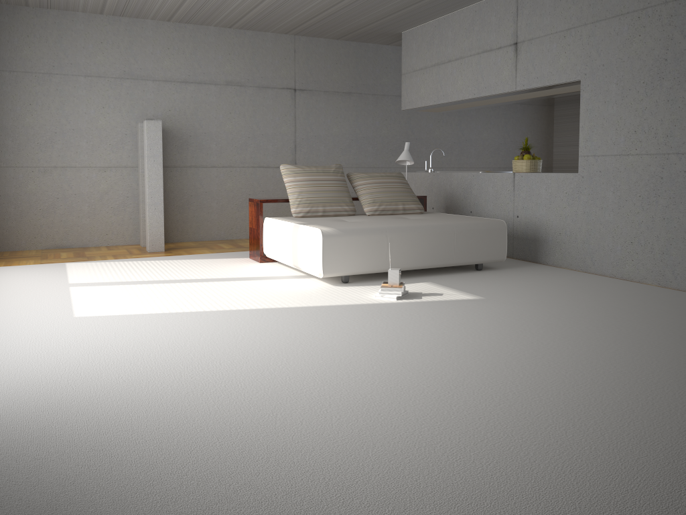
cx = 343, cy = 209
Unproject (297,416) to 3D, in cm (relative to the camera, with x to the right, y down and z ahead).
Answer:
(-19, 88, 252)

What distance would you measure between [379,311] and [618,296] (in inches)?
82.3

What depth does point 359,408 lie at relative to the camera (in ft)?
8.51

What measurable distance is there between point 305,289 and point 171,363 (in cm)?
210

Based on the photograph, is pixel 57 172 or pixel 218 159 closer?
pixel 57 172

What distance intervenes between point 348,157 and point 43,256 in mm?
4749

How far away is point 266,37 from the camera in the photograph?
904 centimetres

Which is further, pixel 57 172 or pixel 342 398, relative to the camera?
pixel 57 172

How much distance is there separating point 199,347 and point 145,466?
1.43 metres

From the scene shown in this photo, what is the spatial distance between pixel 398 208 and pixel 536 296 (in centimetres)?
236

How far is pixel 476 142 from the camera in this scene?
10915 mm

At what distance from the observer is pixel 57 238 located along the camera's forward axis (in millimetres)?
7923

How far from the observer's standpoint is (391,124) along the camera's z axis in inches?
397

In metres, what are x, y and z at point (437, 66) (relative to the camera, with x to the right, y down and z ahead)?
(1.32, -2.00, 8.25)

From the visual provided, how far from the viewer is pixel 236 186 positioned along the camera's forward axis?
8.96 metres

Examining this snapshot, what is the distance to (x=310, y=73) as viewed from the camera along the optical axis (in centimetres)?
939

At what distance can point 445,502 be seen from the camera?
186cm

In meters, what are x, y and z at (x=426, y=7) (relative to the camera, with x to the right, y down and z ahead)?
(1.08, -2.62, 7.64)

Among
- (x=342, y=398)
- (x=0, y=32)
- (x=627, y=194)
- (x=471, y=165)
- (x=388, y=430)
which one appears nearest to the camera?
(x=388, y=430)

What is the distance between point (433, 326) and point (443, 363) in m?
0.78

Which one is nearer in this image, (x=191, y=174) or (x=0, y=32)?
(x=0, y=32)

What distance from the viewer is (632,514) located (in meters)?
1.80

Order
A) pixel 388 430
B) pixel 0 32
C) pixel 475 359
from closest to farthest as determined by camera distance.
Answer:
pixel 388 430 < pixel 475 359 < pixel 0 32
